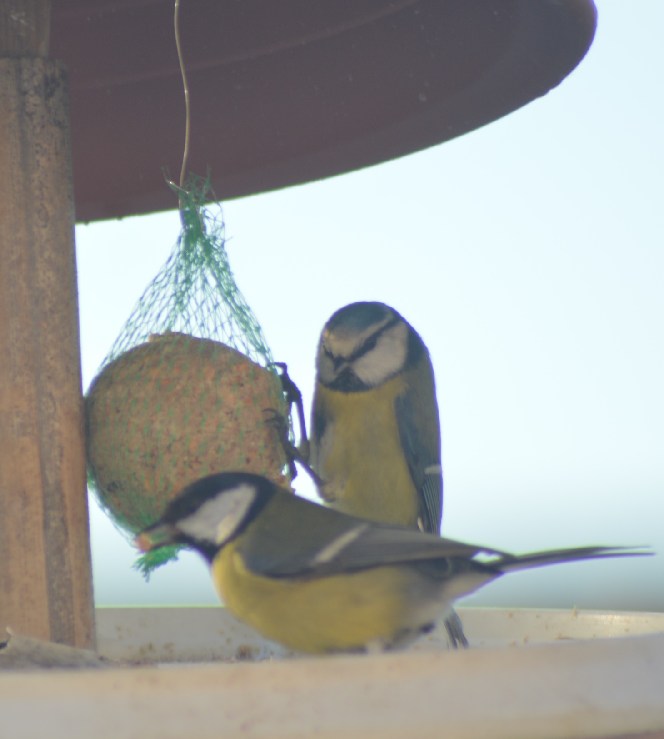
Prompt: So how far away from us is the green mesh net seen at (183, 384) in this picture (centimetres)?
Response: Maybe 37.2cm.

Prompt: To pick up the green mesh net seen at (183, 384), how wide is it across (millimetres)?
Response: It's about 53mm across.

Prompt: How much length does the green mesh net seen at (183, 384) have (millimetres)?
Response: Best guess, 110mm.

